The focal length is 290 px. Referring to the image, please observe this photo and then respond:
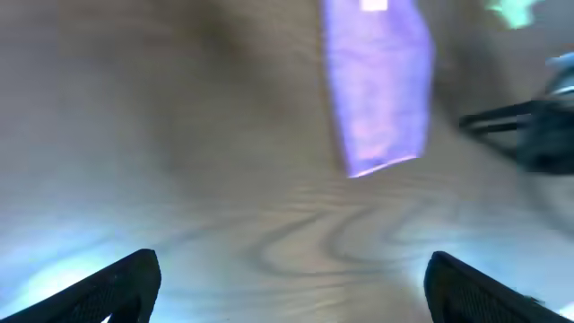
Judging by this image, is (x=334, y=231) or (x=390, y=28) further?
(x=390, y=28)

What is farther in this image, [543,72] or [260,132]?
[543,72]

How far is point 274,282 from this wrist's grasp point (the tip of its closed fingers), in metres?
0.241

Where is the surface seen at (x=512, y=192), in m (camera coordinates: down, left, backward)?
(0.057, -0.415, -0.537)

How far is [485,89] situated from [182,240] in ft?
1.812

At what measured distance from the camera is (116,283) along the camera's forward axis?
7.4 cm

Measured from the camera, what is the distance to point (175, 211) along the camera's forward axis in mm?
274

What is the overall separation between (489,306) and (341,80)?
33.4 centimetres

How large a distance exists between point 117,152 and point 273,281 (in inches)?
7.89

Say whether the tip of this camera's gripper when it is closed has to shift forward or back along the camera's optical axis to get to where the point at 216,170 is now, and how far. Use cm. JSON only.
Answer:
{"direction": "forward", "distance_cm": 19.9}

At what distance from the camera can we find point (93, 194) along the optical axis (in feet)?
0.806

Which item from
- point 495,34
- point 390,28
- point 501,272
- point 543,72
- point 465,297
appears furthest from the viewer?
point 543,72

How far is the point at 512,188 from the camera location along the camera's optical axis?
1.764ft

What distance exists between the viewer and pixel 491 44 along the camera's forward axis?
21.02 inches

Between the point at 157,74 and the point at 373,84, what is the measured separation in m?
0.268

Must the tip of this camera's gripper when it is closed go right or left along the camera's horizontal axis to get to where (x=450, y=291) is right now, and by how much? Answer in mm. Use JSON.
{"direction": "right", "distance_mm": 46}

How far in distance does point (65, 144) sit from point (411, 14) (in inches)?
18.39

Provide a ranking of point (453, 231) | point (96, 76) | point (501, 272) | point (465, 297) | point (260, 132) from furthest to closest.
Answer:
point (501, 272)
point (453, 231)
point (260, 132)
point (96, 76)
point (465, 297)

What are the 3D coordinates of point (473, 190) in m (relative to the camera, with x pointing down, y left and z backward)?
(0.048, -0.309, -0.484)

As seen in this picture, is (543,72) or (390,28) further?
(543,72)

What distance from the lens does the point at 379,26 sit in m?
0.406

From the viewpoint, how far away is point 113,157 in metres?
0.254

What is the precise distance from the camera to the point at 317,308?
33.8cm

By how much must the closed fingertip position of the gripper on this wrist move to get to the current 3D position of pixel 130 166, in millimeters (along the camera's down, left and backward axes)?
(-30, 142, -164)

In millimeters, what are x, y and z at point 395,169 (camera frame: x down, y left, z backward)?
(10, -148, -406)

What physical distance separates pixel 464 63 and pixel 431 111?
12.8cm

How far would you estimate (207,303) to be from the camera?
28.3cm
